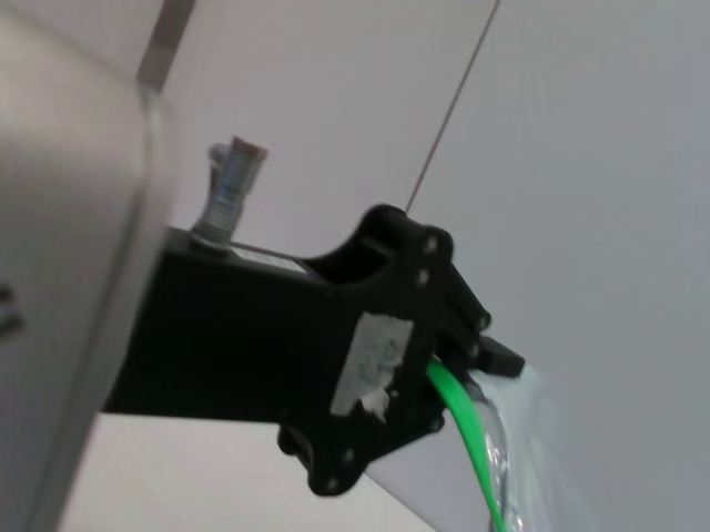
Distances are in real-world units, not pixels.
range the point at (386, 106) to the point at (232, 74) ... 23 centimetres
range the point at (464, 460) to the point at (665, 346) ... 17 centimetres
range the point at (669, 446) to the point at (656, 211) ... 15 centimetres
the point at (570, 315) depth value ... 46 centimetres
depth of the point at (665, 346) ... 42 centimetres
